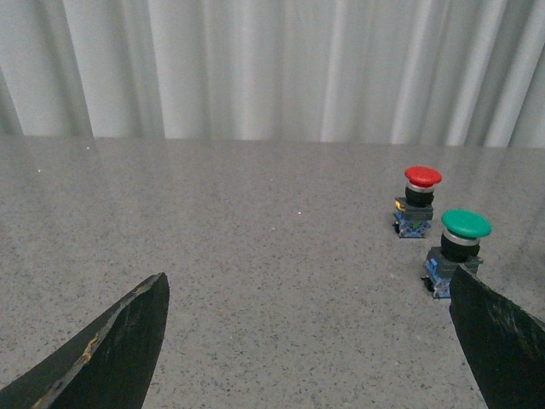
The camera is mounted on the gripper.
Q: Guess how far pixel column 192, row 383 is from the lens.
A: 23.0 centimetres.
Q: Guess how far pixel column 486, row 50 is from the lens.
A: 59.2 centimetres.
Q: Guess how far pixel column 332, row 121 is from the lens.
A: 67.3 centimetres.
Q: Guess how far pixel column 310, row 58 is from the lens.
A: 62.2 centimetres.
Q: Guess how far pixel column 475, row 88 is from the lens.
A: 62.7 centimetres.
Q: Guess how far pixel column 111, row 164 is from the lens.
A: 57.5 centimetres.
